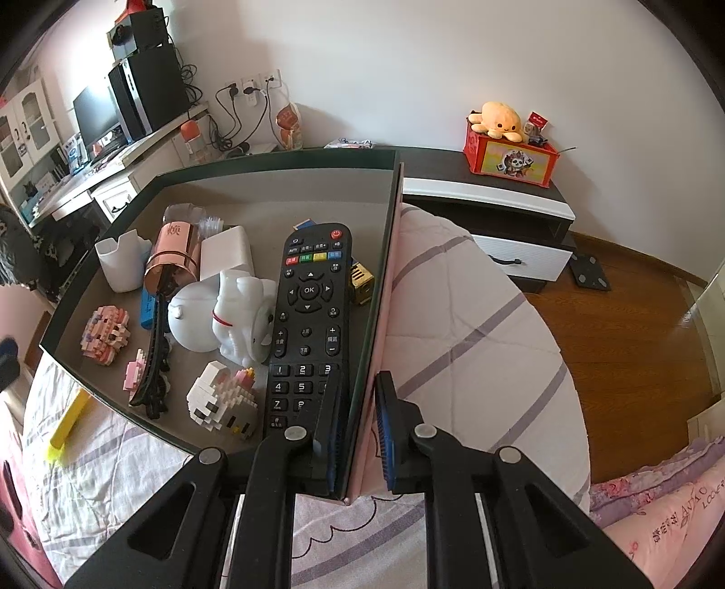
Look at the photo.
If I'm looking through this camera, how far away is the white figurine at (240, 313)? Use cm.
12.9 cm.
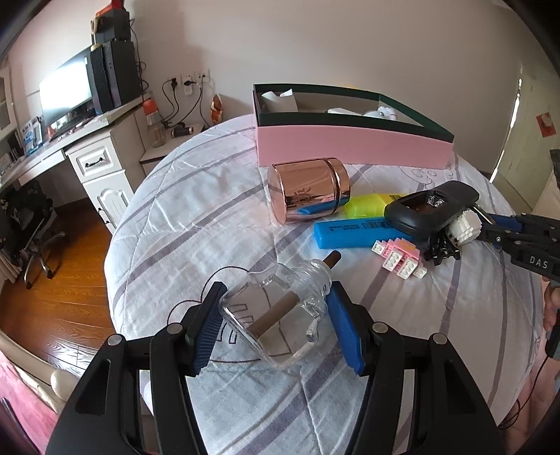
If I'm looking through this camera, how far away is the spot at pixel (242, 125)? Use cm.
31.8 cm.
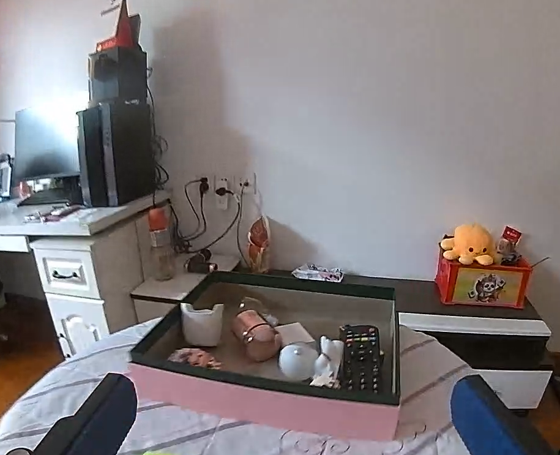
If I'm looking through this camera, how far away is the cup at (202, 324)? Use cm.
44.9 cm.
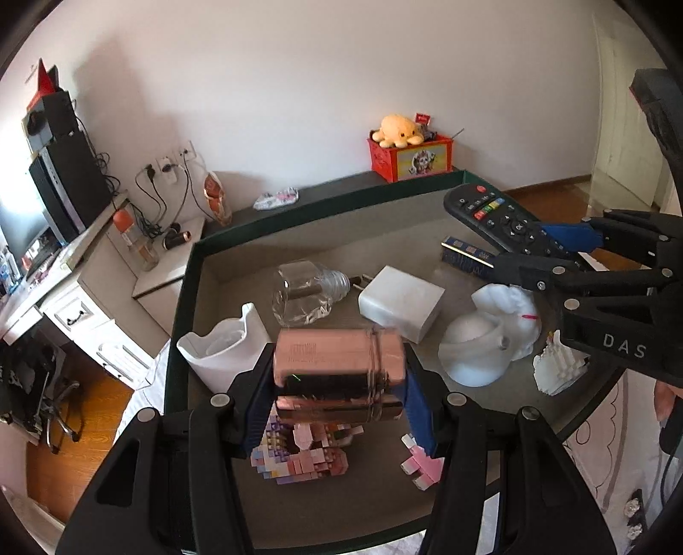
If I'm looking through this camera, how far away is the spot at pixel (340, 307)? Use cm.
20.0 cm.
